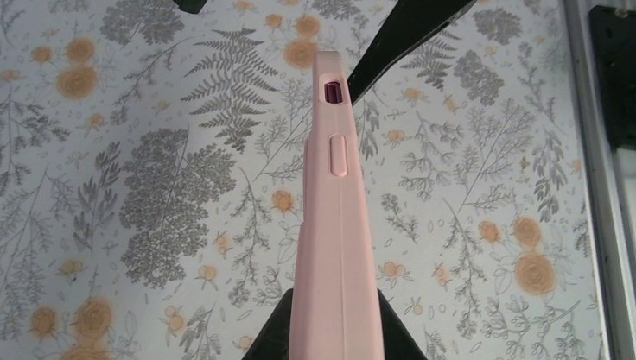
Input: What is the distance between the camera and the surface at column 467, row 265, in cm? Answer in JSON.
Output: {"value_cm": 34.9}
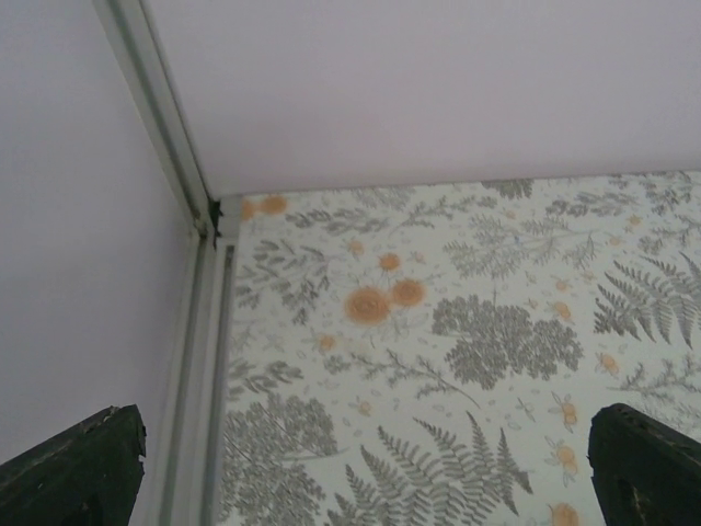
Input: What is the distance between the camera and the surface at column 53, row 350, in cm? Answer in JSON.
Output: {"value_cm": 26.3}
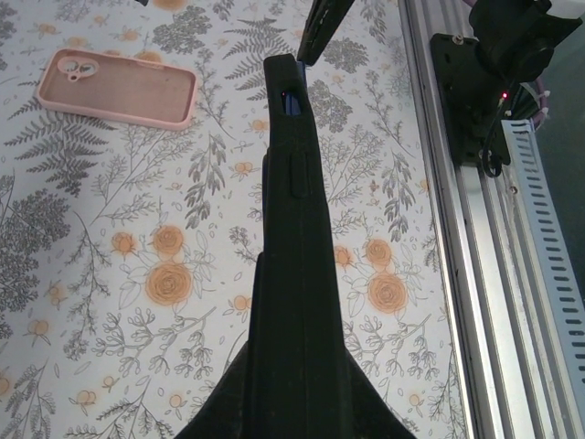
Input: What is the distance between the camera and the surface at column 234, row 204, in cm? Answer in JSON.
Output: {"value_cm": 38.9}
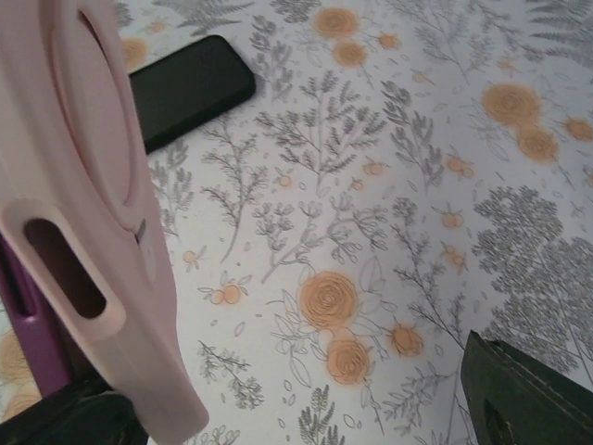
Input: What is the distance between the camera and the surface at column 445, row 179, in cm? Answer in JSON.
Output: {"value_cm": 29.5}
